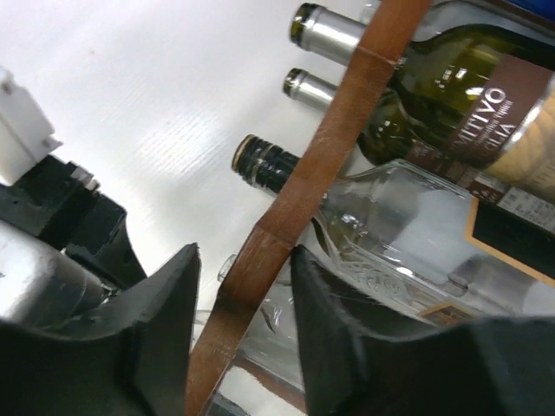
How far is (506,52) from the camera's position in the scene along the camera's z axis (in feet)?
0.709

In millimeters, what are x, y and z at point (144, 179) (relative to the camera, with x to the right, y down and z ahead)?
(-145, -31, 396)

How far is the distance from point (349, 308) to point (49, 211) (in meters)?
0.067

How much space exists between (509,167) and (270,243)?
0.162 metres

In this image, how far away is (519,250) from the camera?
0.660ft

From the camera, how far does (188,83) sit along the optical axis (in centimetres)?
40.0

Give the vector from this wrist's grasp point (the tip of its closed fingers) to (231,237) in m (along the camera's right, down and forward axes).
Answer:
(-0.035, 0.013, 0.240)

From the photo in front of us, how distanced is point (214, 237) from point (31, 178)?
316 millimetres

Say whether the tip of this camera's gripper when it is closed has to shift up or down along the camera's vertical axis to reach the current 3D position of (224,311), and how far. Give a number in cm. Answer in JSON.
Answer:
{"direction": "down", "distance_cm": 2.1}

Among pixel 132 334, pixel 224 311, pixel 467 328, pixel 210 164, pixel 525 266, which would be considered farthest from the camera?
pixel 210 164

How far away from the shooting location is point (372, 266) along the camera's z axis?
22.3cm

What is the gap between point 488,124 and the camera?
0.213 m

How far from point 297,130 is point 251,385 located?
266 mm

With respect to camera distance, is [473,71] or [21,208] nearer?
[21,208]

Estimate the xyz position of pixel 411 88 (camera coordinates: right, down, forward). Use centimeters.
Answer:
(8.3, -7.4, 24.0)

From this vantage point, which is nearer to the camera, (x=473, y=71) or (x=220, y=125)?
(x=473, y=71)

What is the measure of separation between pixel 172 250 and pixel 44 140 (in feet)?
1.087

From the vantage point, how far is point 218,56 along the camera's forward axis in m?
0.400

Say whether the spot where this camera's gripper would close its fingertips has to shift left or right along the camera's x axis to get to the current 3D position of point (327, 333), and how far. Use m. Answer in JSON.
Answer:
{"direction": "right", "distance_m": 0.023}

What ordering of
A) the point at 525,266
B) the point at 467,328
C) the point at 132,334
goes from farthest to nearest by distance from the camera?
the point at 525,266 → the point at 132,334 → the point at 467,328

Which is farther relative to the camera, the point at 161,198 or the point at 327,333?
the point at 161,198

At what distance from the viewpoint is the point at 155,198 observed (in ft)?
1.295

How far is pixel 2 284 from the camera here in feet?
0.218

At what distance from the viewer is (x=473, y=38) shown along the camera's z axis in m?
0.226

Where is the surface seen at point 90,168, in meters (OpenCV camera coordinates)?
(-0.208, -0.044, 0.400)

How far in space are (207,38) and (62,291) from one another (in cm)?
38.4

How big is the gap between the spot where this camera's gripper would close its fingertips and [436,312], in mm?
127
